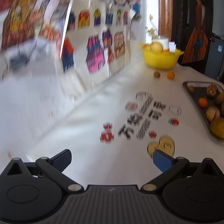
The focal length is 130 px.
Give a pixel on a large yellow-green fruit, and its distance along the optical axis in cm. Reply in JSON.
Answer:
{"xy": [220, 127], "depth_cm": 21.5}

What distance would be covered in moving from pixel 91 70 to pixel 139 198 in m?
0.34

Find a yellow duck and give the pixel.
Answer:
[162, 146]

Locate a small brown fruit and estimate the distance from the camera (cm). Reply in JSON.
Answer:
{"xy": [156, 74], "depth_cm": 46.1}

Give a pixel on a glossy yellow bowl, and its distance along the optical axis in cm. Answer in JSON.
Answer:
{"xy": [160, 59], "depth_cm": 47.0}

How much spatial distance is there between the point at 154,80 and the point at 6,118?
1.556 ft

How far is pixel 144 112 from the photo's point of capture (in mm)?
326

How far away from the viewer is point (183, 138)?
0.25 metres

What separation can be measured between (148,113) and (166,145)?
0.337ft

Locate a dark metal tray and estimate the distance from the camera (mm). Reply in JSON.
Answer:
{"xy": [190, 87], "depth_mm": 386}

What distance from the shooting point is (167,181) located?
5.9 cm

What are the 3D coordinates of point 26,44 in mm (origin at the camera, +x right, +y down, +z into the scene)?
(-155, -126, 168)

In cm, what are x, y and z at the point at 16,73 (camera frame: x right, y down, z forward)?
(-17.3, -7.3, 17.4)

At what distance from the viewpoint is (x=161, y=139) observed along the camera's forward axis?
0.842ft

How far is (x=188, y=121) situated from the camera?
0.951 feet

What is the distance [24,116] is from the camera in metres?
0.22

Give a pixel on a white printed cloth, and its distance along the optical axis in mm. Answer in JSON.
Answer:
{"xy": [128, 169], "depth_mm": 211}

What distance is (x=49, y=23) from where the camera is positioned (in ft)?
0.60

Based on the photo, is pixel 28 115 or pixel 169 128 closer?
pixel 28 115

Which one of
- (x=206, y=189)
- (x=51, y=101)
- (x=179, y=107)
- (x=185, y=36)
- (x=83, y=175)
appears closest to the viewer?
(x=206, y=189)

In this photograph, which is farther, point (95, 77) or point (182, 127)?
point (95, 77)

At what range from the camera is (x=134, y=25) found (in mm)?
460

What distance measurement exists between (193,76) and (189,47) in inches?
20.15
